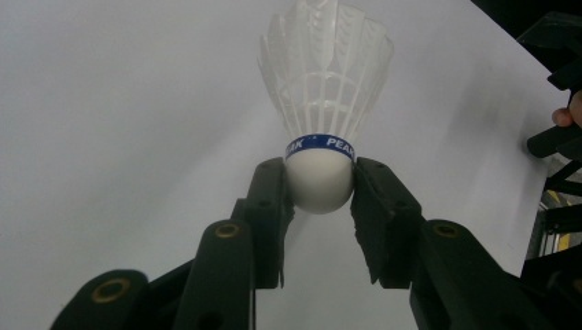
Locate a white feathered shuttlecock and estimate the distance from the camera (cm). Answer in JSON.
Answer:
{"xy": [323, 102], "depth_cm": 9.1}

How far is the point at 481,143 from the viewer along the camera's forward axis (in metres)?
0.296

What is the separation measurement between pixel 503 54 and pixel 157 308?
448 mm

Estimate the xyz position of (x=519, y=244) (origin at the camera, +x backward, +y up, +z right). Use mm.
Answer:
(-268, -71, 207)

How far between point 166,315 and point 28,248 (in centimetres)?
14.3

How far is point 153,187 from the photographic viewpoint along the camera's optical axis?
0.598 feet

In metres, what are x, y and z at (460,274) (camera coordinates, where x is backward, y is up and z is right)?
(-0.057, -0.021, 0.032)

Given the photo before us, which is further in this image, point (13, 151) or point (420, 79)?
point (420, 79)

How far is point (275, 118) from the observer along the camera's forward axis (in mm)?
226

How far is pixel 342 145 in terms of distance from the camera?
0.287ft

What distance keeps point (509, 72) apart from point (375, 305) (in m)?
0.329

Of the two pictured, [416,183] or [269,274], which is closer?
[269,274]

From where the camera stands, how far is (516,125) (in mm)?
325

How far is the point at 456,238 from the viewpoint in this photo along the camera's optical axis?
6.8 centimetres

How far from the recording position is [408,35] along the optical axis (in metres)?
0.314

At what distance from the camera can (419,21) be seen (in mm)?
328

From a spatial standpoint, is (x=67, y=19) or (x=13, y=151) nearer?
(x=13, y=151)

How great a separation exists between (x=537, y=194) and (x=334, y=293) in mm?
249
